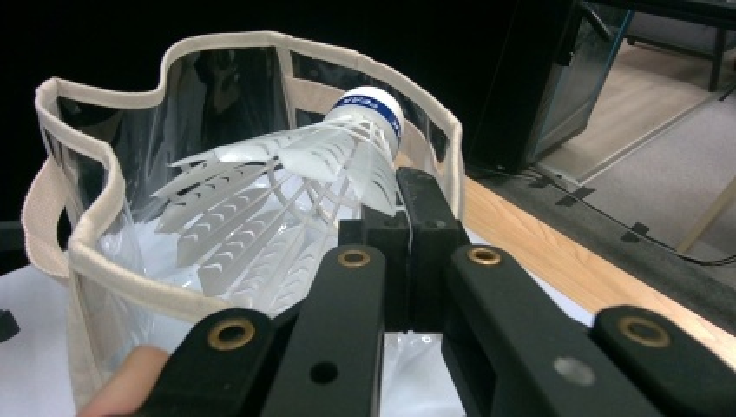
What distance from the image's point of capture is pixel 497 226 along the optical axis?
1.505 feet

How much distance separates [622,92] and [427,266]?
2932mm

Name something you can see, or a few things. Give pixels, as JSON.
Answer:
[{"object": "white plastic-looking shuttlecock", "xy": [287, 186]}]

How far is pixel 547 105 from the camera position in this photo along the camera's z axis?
4.809 feet

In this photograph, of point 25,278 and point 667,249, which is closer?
point 25,278

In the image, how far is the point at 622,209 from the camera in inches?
60.85

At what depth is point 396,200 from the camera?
0.102 metres

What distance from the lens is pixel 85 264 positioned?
0.116 metres

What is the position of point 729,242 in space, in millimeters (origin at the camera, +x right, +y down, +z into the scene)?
(1363, 128, 1410)

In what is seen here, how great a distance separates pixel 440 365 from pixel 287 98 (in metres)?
0.256

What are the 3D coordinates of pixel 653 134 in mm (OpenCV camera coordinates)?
(1540, -396, 2015)

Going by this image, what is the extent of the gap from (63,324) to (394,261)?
0.381m

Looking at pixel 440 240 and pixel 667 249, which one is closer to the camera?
pixel 440 240

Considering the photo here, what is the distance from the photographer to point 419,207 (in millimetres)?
93

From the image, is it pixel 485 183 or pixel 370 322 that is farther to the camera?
pixel 485 183

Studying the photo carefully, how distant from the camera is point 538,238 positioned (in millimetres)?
444

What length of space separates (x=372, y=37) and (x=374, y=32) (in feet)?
0.051

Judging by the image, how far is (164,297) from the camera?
0.102m
